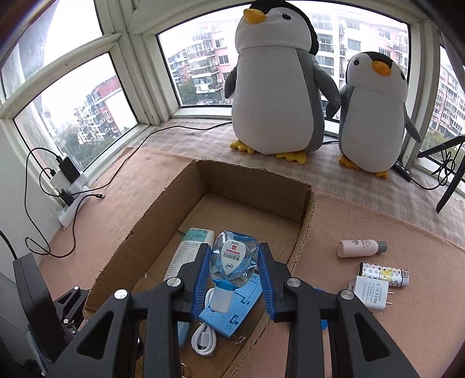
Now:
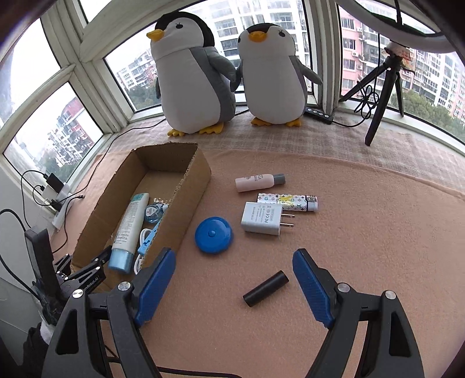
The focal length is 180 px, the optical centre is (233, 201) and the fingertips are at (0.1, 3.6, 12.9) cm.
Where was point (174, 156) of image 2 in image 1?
[258, 188]
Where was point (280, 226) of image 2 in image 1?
[385, 306]
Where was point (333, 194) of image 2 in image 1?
[416, 267]
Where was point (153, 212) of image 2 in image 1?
[234, 268]
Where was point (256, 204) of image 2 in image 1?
[366, 280]
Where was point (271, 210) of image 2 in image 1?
[380, 288]
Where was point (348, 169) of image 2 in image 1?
[427, 240]
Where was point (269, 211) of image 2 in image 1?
[378, 290]
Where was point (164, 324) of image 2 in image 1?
out of view
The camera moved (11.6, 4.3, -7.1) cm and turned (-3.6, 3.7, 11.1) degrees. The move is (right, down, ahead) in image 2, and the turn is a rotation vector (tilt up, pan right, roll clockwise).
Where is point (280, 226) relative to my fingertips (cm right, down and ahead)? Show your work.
Same point in image 1: (385, 306)
Lens distortion: too large to triangulate
Estimated depth: about 20.7 cm
Right of the camera = (x - centre x) * depth / focal length = (280 - 233) * 20.7 / 180 = 5.4 cm
Down from the camera = (y - centre y) * depth / focal length = (226 - 201) * 20.7 / 180 = 2.9 cm
From the fingertips = (right, down, depth) - fingertips = (5.4, 2.9, 20.7) - (0.1, 3.6, 12.9) = (5.3, -0.7, 7.8) cm
Between the fingers? no
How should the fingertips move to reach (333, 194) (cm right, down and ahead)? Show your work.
Same point in image 1: (416, 267)
Lens distortion: too large to triangulate
Estimated depth: about 22.6 cm
Right of the camera: about 14.2 cm
Down from the camera: about -1.0 cm
From the fingertips = (right, down, depth) - fingertips = (14.2, -1.0, 22.6) - (0.1, 3.6, 12.9) = (14.1, -4.6, 9.7) cm
Between the fingers? no
